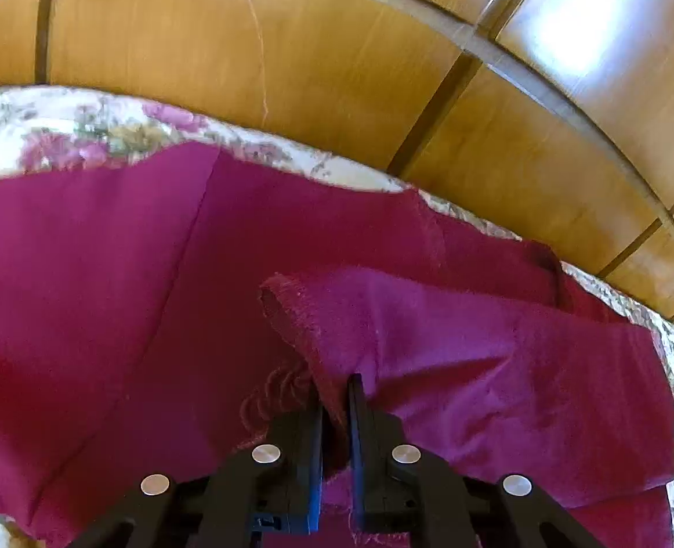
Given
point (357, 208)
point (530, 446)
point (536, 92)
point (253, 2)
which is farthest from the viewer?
point (536, 92)

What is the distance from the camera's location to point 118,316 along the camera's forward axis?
117 mm

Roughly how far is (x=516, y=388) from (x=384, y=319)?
0.270 ft

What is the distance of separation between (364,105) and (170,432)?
302mm

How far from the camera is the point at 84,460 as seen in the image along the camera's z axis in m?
0.083

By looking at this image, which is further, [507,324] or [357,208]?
[357,208]

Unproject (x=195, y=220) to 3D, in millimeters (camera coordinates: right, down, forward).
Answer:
(-65, -25, 156)

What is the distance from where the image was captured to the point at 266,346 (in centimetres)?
13.7

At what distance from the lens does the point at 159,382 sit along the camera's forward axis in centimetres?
11.1

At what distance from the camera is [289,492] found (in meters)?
0.066

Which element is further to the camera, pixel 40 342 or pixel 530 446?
pixel 530 446

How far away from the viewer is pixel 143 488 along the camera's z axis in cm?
6.0

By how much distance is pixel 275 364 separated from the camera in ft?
0.440

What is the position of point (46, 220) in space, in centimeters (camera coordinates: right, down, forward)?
(-13.2, -2.7, 12.2)

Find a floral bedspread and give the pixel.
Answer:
(19, 141)

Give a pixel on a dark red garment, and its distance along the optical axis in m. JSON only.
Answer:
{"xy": [77, 280], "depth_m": 0.116}

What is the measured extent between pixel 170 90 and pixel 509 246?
33.3 cm

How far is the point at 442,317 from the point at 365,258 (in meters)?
0.051

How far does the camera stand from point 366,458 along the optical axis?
0.076 metres
